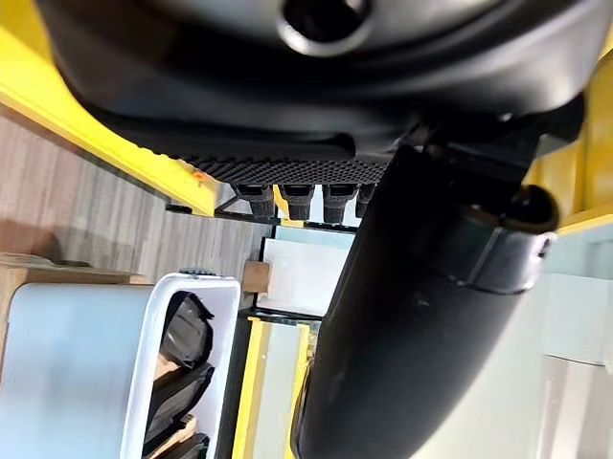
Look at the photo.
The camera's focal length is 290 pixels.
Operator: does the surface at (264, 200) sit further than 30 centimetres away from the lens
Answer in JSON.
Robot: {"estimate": false}
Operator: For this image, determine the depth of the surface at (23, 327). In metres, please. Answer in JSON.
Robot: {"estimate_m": 0.52}
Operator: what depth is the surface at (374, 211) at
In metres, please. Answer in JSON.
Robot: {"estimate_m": 0.06}
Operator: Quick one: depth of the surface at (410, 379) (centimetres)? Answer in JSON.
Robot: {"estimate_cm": 7}
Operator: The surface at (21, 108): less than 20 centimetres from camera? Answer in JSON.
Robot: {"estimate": false}
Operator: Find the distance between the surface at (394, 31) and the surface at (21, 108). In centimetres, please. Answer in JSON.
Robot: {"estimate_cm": 70}
